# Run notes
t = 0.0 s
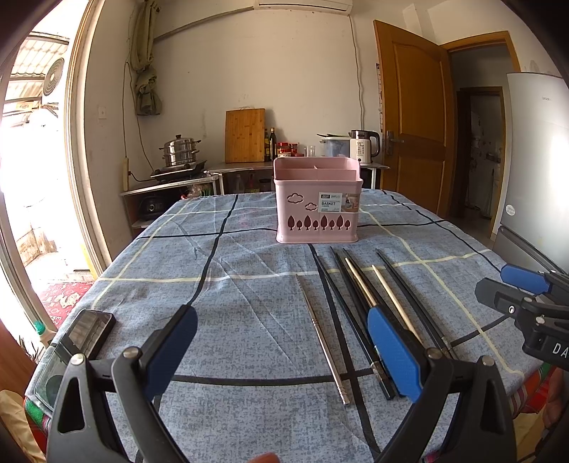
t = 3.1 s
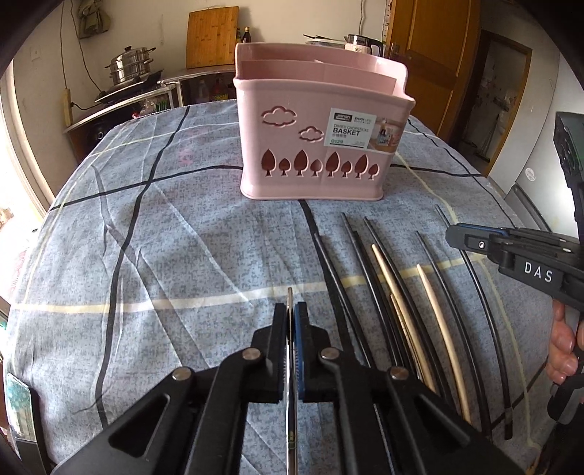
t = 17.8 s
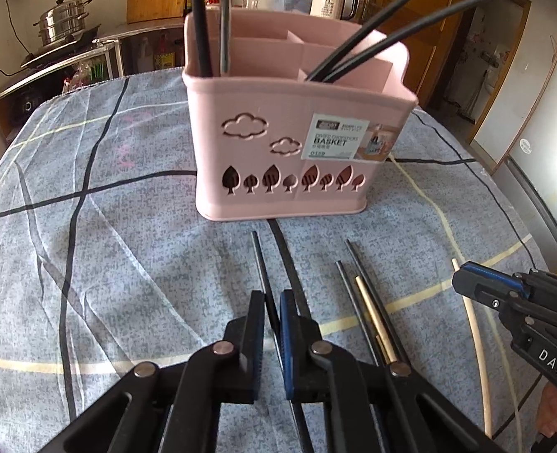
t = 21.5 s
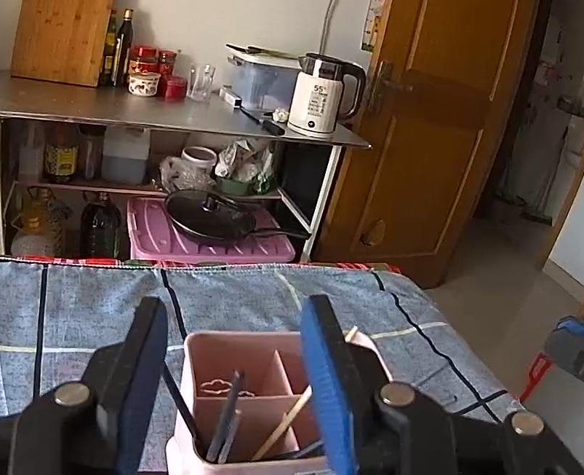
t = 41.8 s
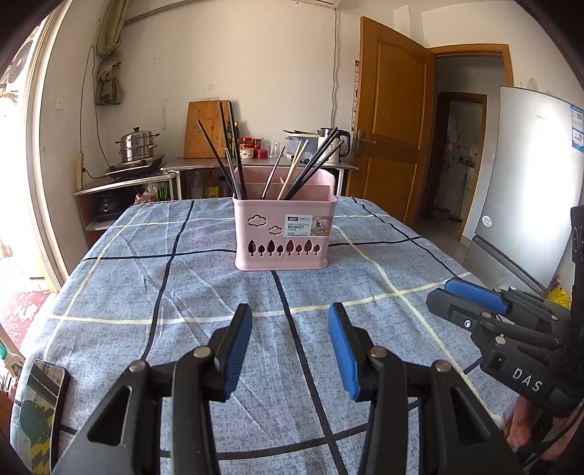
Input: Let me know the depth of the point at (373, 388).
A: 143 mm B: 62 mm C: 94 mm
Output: B
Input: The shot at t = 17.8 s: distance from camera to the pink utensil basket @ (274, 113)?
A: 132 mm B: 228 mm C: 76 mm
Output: A
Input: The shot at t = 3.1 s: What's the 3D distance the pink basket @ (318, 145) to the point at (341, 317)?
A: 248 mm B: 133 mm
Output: B
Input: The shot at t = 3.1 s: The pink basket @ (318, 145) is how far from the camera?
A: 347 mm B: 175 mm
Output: B
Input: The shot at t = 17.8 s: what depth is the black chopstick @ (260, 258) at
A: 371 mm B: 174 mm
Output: B
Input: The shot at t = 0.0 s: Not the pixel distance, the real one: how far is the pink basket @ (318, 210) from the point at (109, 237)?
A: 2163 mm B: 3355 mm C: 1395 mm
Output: C
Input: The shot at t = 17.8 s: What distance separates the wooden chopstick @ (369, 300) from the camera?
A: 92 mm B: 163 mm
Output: B
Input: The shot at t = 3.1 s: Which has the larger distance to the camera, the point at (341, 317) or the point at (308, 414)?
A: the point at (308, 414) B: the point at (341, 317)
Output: B
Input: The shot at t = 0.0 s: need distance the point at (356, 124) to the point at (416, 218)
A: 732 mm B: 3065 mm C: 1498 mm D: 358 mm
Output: C
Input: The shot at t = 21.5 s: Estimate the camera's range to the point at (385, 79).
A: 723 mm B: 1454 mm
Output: B
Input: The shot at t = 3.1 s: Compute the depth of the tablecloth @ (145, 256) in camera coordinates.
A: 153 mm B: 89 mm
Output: A
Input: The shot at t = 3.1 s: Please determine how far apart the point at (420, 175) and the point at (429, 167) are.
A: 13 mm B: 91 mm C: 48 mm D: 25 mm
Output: C
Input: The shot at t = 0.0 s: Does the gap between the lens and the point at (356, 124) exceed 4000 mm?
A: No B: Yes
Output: A
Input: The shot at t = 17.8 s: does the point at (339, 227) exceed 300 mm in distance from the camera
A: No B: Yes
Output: A
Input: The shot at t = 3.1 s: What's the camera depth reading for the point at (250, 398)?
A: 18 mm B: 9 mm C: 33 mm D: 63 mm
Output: D
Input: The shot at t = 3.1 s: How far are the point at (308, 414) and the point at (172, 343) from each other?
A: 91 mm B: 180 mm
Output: A
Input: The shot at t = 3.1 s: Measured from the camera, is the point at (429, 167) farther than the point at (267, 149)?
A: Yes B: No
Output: A
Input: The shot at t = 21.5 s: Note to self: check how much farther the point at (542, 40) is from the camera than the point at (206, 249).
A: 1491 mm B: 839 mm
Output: A
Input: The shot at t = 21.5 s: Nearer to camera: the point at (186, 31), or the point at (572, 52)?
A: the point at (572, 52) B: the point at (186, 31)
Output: B
